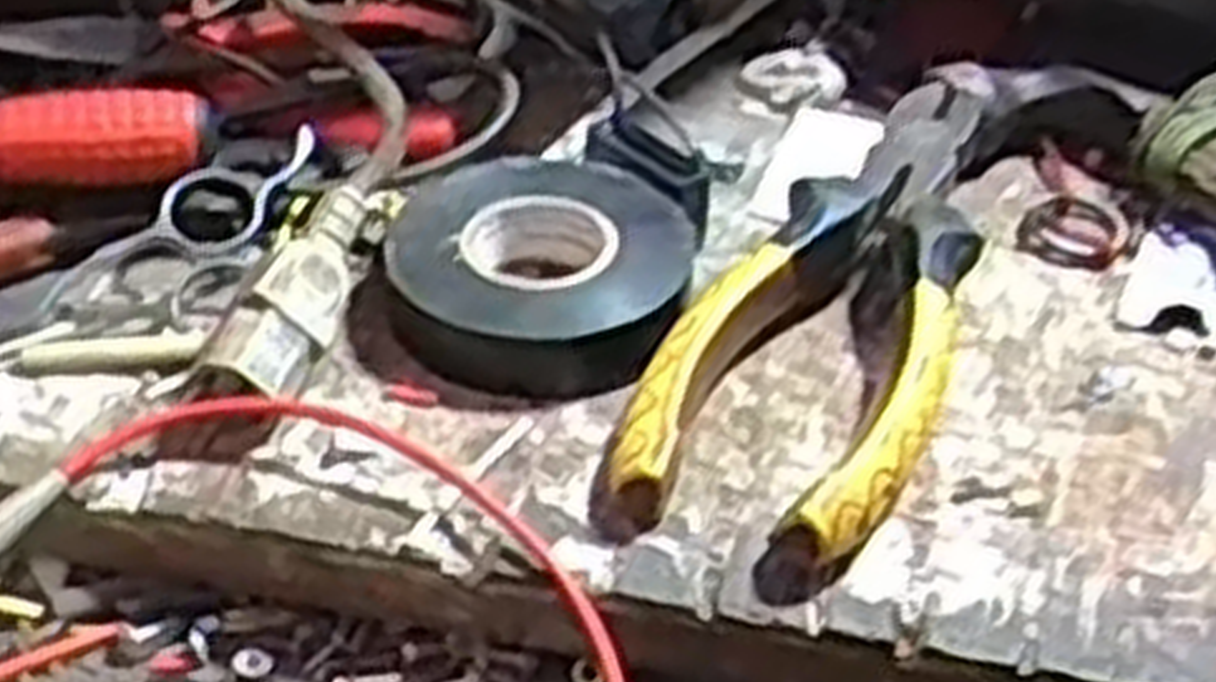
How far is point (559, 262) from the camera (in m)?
0.465
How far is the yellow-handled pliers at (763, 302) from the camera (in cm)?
45.5
